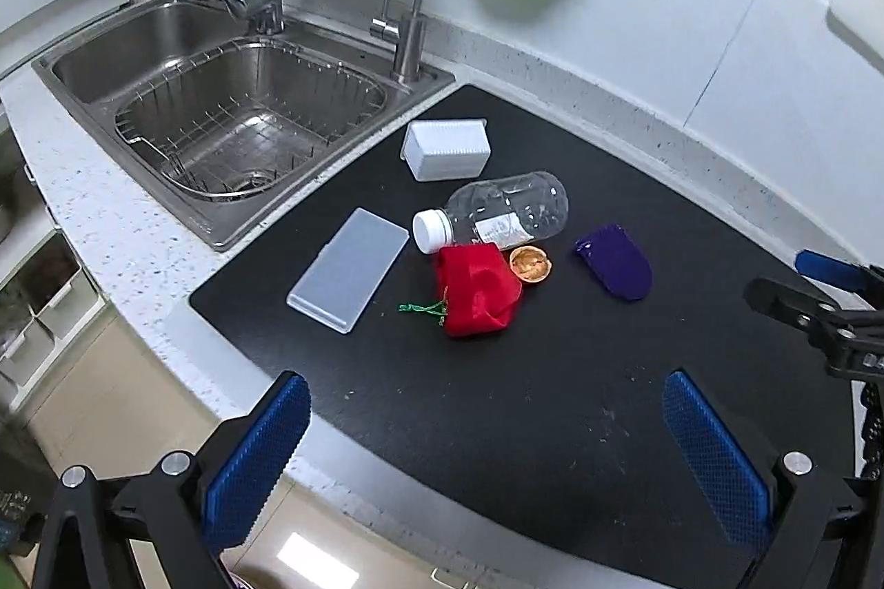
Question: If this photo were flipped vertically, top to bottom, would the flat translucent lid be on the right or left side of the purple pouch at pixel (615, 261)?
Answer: left

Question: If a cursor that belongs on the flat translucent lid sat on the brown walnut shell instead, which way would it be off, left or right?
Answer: right

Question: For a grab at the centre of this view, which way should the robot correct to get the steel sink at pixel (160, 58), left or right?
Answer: left

